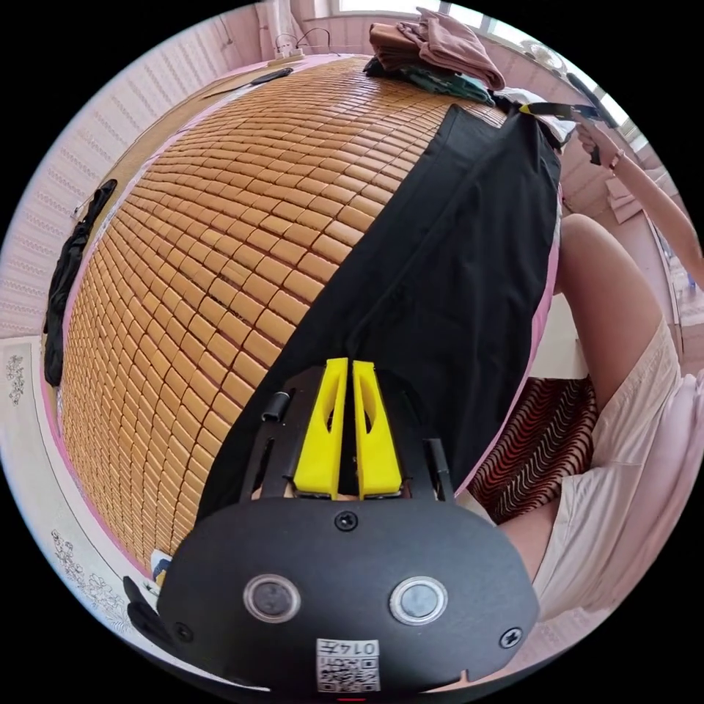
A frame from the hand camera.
For this image, determine the depth of pixel (490, 270).
Answer: 0.195 metres.
Range to pixel (342, 297)?
Answer: 0.194 metres.
Tell me the distance between the camera and pixel (237, 231).
Answer: 0.206 metres.
What's the camera's distance to pixel (191, 493)?
Answer: 0.186 metres.
Next, the distance between pixel (191, 493) and pixel (342, 305).
Answer: 0.308 metres.
Report the depth value at pixel (352, 259).
Answer: 0.197 metres.
Judging from the image, how far is pixel (237, 231) from pixel (352, 259)?
Answer: 0.157 metres.
